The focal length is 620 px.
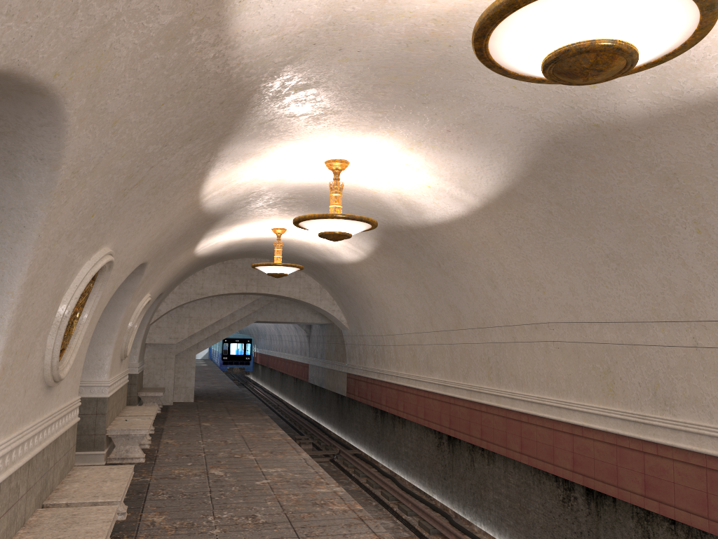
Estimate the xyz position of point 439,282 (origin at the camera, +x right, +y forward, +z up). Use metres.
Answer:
(1.32, 10.16, -0.21)

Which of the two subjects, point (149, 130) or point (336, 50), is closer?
point (149, 130)

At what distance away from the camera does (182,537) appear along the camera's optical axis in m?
5.92

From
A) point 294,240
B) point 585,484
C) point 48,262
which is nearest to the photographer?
point 48,262

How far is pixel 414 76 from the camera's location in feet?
16.4

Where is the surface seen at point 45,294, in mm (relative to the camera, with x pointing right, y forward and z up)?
(-2086, 4134, -165)

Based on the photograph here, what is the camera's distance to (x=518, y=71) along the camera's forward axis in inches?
120

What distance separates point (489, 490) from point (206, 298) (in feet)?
33.0

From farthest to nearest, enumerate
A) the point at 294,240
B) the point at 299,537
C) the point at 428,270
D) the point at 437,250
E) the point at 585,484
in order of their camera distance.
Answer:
the point at 294,240
the point at 428,270
the point at 437,250
the point at 585,484
the point at 299,537

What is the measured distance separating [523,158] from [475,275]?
3.16 metres

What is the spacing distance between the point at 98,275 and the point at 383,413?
10.2m

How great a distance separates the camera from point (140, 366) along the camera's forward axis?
1581cm

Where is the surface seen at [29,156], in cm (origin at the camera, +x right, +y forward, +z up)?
(-159, 300, 54)

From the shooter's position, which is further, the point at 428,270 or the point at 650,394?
the point at 428,270

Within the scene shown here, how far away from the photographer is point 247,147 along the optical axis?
603 centimetres

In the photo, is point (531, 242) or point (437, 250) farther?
point (437, 250)

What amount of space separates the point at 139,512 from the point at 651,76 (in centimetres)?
637

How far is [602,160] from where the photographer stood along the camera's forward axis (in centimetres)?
531

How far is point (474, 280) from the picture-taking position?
905cm

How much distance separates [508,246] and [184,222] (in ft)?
13.4

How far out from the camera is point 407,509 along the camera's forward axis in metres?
10.6

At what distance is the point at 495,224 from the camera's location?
24.7ft

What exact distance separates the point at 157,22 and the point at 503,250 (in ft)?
19.2
